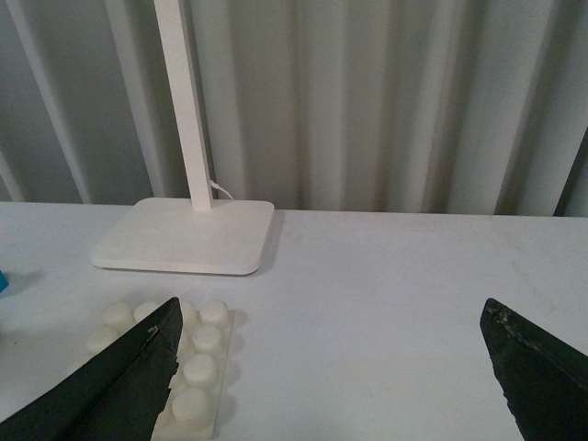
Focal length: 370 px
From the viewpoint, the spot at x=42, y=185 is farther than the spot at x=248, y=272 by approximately 24.1 centimetres.
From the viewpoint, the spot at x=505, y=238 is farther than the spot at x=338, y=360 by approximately 15.9 centimetres.
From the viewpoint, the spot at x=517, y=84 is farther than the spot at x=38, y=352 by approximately 12.8 centimetres.
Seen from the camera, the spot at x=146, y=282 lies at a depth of 41.7 centimetres.
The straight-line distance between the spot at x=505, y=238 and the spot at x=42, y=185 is 76.3 centimetres.
